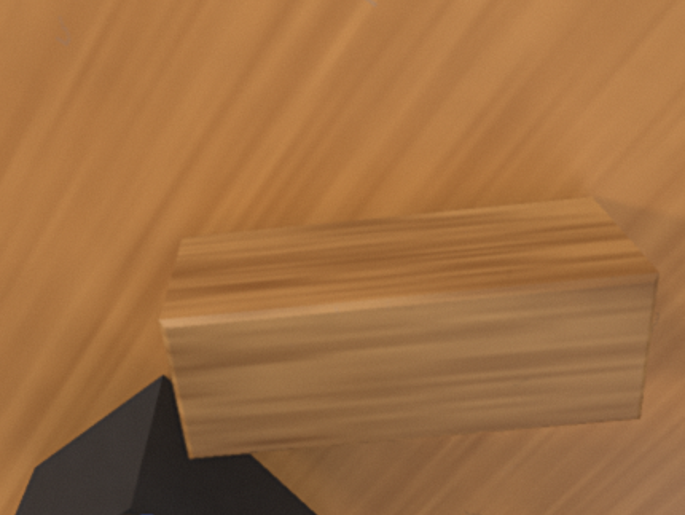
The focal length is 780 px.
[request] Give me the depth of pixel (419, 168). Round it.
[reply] 5 inches
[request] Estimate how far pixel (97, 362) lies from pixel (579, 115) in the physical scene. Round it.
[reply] 4 inches
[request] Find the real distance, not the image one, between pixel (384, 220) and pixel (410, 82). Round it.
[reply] 1 inch
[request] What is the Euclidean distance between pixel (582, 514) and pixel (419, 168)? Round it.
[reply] 4 inches
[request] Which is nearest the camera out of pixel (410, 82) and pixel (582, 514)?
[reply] pixel (410, 82)
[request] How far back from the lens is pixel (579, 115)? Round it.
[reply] 5 inches
